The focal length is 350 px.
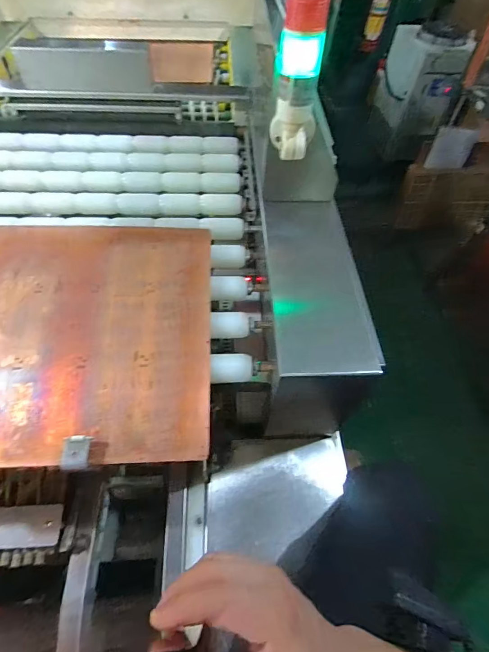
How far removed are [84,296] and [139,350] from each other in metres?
0.139

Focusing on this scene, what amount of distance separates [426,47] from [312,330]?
7.838 ft

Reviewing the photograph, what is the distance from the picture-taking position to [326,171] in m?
0.679

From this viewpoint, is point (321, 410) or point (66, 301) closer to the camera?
point (66, 301)

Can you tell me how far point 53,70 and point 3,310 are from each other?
2.167 feet

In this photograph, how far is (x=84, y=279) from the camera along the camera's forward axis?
586 millimetres

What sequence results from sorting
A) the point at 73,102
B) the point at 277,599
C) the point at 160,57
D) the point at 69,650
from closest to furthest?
the point at 277,599 < the point at 69,650 < the point at 73,102 < the point at 160,57

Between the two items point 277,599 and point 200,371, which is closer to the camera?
point 277,599

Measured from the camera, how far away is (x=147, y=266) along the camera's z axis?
0.615 metres

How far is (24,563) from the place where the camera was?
54.4cm

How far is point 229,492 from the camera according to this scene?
64.1 cm

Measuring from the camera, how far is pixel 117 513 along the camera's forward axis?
711 mm

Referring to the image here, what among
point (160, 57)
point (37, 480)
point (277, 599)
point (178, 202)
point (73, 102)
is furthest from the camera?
point (160, 57)

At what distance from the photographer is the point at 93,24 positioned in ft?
4.038

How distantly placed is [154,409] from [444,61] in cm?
245.2

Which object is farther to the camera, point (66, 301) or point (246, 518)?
point (246, 518)

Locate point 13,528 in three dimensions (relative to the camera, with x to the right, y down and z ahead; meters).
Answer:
(-0.358, 0.314, 0.553)

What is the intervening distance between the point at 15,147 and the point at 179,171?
1.380 ft

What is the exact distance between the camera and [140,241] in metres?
0.632

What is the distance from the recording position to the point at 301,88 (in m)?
0.452

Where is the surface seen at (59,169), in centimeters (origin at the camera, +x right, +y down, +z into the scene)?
(-43.0, -36.5, 81.3)

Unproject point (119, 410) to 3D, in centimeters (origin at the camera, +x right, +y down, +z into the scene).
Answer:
(-17.1, 11.6, 48.8)

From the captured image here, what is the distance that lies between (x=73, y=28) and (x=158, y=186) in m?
0.947
